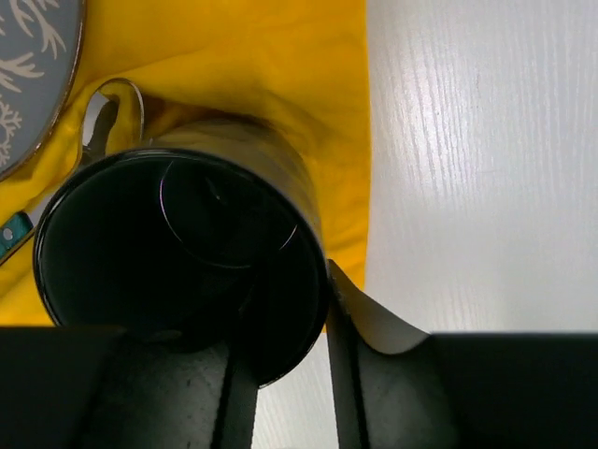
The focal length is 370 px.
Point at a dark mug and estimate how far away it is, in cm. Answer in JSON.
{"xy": [192, 226], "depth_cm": 17.9}
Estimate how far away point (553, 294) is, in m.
0.207
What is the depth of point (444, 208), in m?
0.188
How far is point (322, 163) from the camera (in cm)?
17.7
